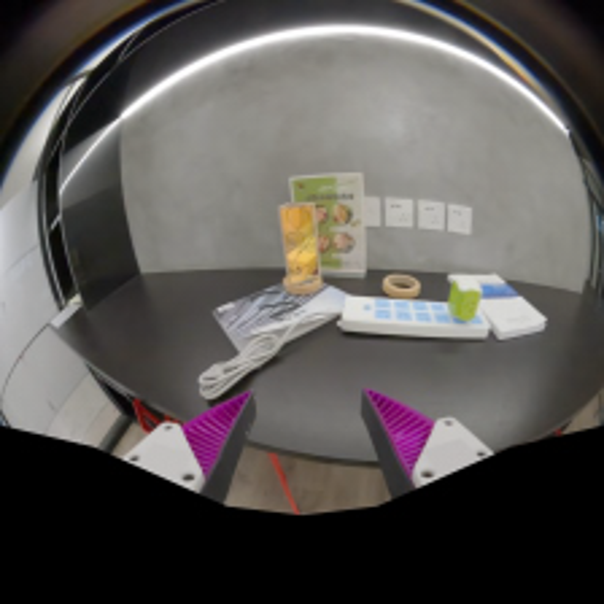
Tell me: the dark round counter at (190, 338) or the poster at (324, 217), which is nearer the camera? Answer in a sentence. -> The dark round counter sits closer.
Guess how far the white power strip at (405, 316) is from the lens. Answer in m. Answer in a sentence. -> It's 0.432 m away.
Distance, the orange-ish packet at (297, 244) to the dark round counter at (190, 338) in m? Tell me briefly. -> roughly 0.337 m
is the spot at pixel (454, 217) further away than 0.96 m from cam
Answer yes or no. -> no
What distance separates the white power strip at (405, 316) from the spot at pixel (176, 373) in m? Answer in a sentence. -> I'd say 0.459 m.
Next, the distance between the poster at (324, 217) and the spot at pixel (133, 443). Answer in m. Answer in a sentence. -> They're about 1.870 m apart.
